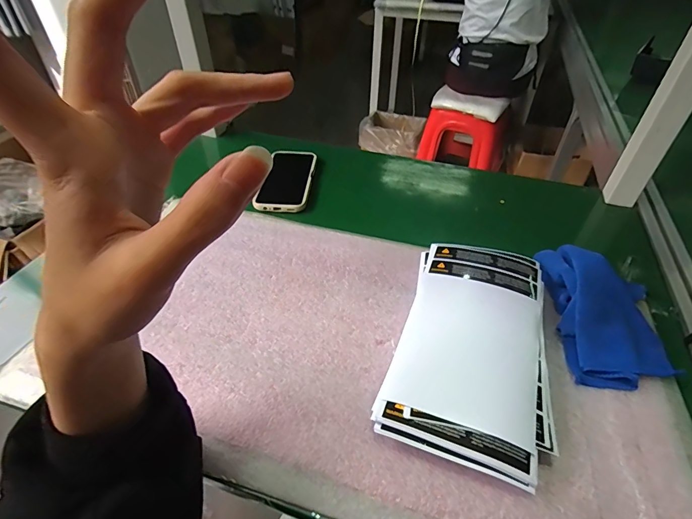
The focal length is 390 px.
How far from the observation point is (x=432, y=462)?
0.330m

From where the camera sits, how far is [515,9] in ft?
4.392

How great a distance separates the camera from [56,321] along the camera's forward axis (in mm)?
146

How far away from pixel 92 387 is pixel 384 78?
246.1cm

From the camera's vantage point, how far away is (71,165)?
0.117 metres

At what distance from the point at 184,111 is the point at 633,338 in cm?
45.8

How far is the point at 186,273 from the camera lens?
1.588 feet

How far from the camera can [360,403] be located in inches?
14.54

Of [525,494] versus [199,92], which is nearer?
[199,92]

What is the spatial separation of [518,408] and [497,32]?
1472 millimetres

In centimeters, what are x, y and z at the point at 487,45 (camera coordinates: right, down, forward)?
(52.2, -79.3, 144.8)

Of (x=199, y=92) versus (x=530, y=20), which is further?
(x=530, y=20)

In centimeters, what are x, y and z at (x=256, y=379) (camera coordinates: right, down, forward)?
(-8.6, 11.6, 37.8)

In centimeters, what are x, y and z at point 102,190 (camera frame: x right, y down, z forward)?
(-7.7, -2.2, 12.3)

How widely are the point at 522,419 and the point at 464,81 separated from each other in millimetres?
1515

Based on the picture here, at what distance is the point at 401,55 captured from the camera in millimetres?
2291

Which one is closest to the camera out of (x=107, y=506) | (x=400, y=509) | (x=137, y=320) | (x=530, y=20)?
(x=137, y=320)

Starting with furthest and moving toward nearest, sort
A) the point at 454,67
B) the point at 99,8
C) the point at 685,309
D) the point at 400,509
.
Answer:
the point at 454,67 → the point at 685,309 → the point at 400,509 → the point at 99,8

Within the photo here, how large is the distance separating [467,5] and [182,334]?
158.1 cm

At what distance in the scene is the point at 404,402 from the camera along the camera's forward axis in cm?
33.9

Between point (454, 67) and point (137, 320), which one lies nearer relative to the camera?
point (137, 320)

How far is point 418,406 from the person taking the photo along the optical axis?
0.334m

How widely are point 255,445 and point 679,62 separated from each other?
2.221ft
